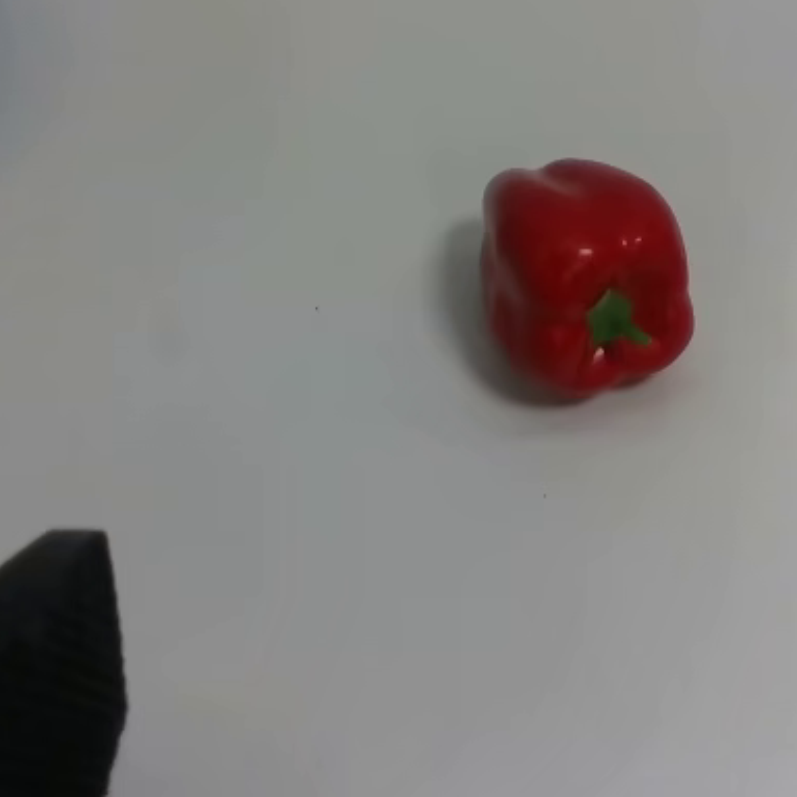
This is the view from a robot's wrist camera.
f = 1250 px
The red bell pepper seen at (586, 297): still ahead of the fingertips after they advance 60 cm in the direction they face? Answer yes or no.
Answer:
no
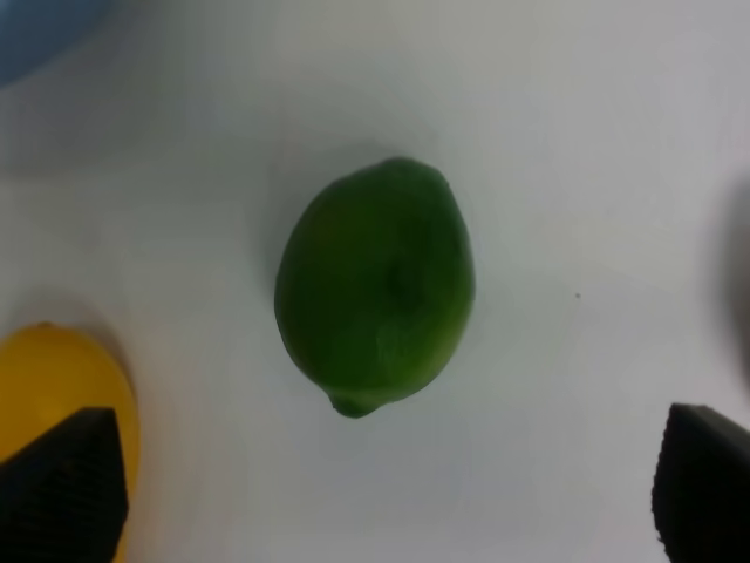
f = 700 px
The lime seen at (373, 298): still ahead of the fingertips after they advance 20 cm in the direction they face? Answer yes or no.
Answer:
no
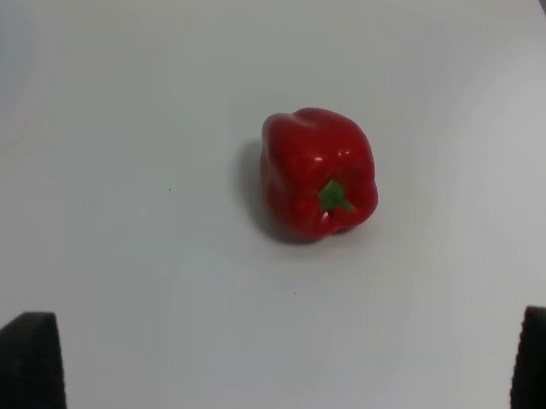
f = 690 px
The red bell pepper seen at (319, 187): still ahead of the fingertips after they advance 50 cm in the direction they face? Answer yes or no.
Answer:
no
